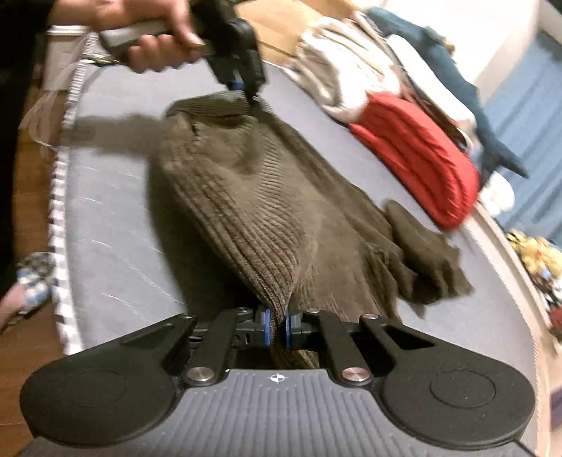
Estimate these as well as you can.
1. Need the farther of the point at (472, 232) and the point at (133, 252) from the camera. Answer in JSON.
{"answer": "point at (472, 232)"}
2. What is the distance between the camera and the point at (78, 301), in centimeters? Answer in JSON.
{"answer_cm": 16.1}
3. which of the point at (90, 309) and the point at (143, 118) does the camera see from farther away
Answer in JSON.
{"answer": "point at (143, 118)"}
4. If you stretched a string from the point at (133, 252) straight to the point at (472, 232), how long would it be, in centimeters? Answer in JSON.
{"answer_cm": 150.5}
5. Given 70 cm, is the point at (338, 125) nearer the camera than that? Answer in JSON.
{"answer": false}
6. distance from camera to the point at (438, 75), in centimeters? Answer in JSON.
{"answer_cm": 86.9}
